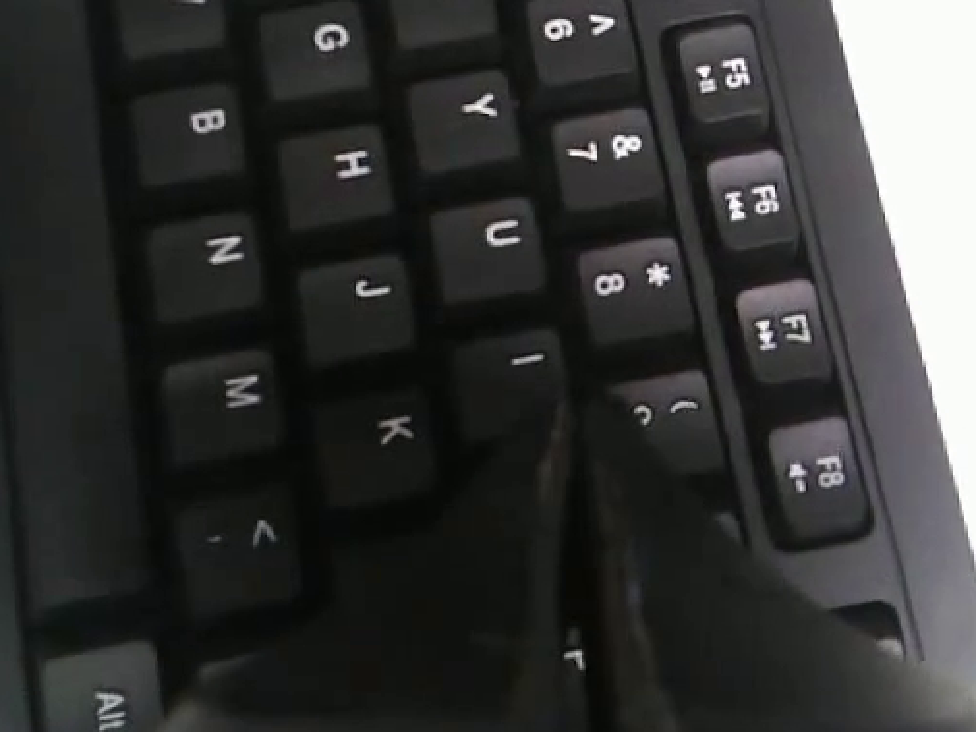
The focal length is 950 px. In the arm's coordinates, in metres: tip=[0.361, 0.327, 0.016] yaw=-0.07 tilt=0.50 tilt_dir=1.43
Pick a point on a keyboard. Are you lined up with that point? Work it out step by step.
Keyboard: pixel (439, 145)
Spot straight below the gripper: (573, 511)
Error right in the image ≈ -0.020 m
Error up in the image ≈ 0.050 m
Image right, in the arm's axes = (cos(yaw), sin(yaw)) = (cos(-0.07), sin(-0.07)) = (0.998, -0.070)
Image up, in the arm's axes = (-sin(yaw), cos(yaw)) = (0.070, 0.998)
Move = error right × image right + error up × image up = -0.020 × (0.998, -0.070) + 0.050 × (0.070, 0.998) = (-0.016, 0.051) m
Target = tip + move = (0.361, 0.327) + (-0.016, 0.051) = (0.345, 0.378) m
Distance to move = √((-0.016)² + 0.051²) = 0.053 m
Lined up (within 0.02 m)? 0.053 ≥ 0.02, so no
